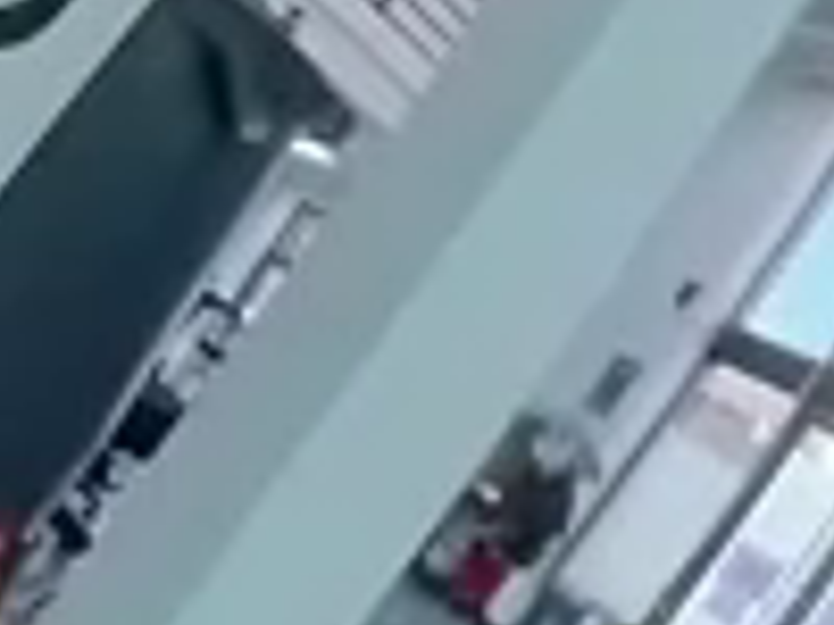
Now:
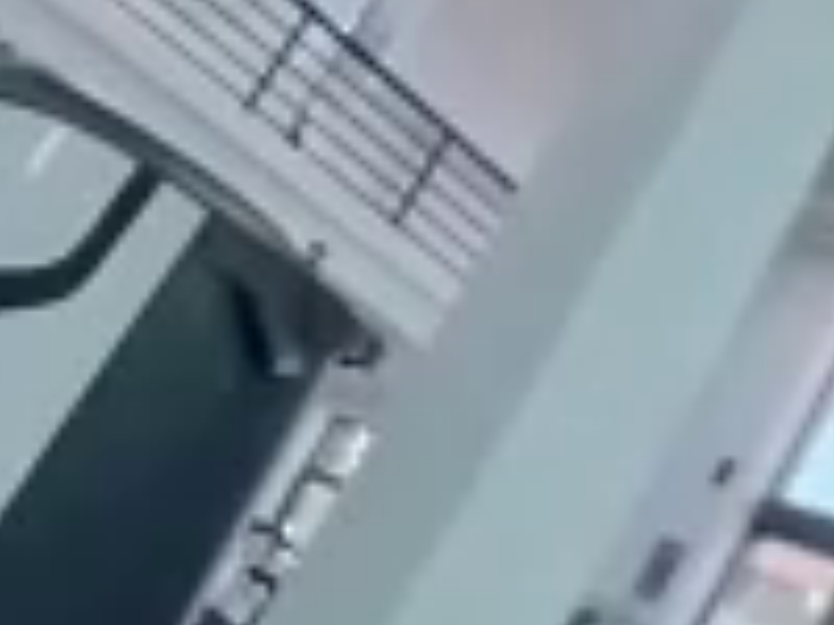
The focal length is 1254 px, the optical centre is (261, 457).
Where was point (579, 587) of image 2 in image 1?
[528, 393]
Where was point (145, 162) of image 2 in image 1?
out of view
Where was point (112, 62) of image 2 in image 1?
out of view
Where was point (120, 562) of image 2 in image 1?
[66, 321]
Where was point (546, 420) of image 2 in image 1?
[514, 205]
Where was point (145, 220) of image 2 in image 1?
out of view
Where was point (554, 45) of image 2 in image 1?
out of view
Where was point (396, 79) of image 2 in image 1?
out of view
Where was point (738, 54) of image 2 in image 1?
out of view
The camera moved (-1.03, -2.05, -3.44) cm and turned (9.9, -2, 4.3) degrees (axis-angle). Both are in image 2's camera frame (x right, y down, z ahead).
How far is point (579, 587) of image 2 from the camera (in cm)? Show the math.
In image 1: (528, 393)
Lens distortion: small
Without the rotation = (528, 393) rotated by (-9.9, 2, -4.3) degrees = (578, 589)
Disparity in y = 589 - 587 = 2 px, too small to triangulate
Depth ≈ 134.6 cm
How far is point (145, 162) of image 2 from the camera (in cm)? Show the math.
In image 1: out of view, so can't triangulate
Depth ≈ 155.2 cm
